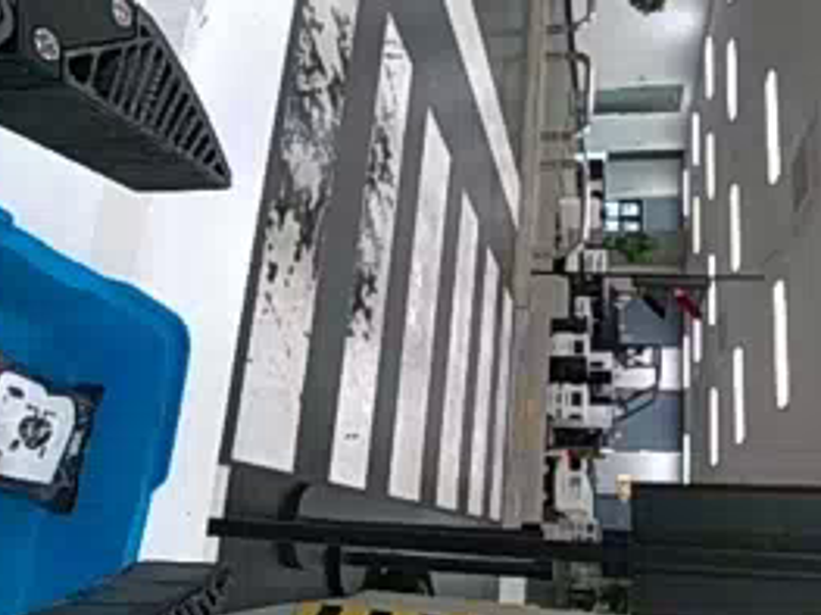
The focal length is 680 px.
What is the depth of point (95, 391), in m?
0.47
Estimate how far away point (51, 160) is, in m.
0.47
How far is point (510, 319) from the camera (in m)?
6.99
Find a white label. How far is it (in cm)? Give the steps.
Position in the image: (26, 429)
Edge pixels: (3, 475), (44, 387)
Apparent size = sqrt((44 - 3)^2 + (475 - 387)^2) = 97 px
Real size ≈ 5.4 cm
Depth = focal length * real size / apparent size = 680 * 5.4 / 97 = 37.9 cm
